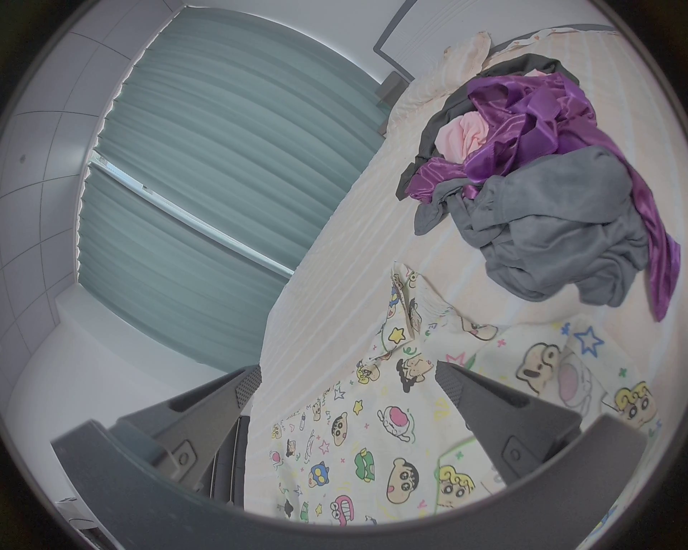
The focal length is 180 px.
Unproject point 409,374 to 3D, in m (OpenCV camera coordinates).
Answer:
(0.082, 0.122, 0.205)

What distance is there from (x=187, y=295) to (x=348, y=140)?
77.50 inches

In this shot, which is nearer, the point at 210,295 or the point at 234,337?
the point at 210,295

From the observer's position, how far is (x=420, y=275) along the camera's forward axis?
0.259 metres

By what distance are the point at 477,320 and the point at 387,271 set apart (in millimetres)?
205

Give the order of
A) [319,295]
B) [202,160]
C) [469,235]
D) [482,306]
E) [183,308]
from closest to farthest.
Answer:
1. [482,306]
2. [469,235]
3. [319,295]
4. [202,160]
5. [183,308]

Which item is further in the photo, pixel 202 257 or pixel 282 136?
pixel 202 257

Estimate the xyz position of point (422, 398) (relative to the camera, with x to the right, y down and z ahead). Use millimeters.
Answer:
(88, 136, 172)

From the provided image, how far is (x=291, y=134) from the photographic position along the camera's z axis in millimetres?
1142

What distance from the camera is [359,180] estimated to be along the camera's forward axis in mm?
983

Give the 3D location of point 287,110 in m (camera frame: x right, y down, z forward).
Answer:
(-0.414, -1.225, 1.054)

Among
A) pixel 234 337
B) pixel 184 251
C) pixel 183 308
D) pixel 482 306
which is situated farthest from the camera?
pixel 234 337

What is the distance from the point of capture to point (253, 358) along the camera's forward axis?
1903mm

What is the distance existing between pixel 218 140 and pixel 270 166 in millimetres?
467

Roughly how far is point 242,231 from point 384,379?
1485 mm

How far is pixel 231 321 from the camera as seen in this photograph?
5.403 feet

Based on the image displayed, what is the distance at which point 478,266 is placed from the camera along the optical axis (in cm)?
19.7

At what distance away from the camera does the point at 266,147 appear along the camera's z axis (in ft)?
3.746

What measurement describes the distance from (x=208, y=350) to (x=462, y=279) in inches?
93.57

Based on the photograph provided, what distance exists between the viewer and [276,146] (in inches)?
45.52

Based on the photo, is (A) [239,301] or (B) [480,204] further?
(A) [239,301]

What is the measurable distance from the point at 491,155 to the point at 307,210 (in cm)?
139.0

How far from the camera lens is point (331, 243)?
81.3 cm
